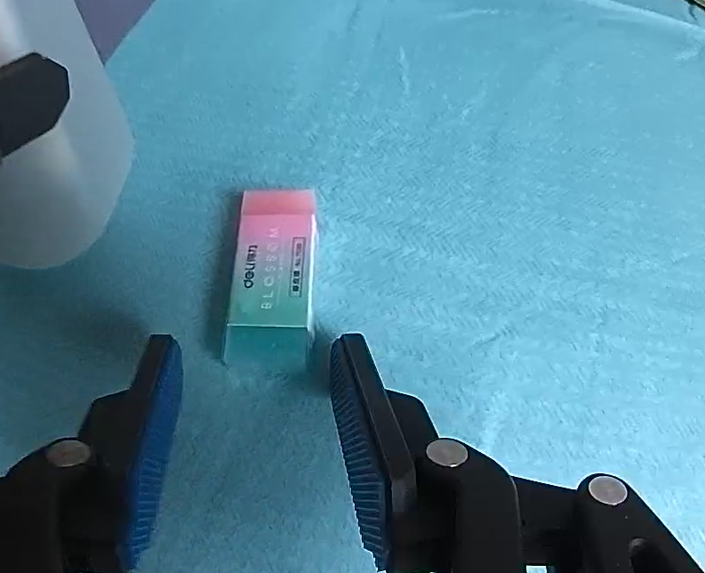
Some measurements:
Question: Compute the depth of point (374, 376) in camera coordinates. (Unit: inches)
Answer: 4.1

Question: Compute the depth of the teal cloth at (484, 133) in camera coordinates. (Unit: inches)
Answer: 6.3

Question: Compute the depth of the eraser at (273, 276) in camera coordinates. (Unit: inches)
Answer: 5.2

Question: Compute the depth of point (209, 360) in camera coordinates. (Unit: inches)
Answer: 5.2

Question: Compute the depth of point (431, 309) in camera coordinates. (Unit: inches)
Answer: 5.4

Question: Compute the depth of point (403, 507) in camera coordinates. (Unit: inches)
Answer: 3.0

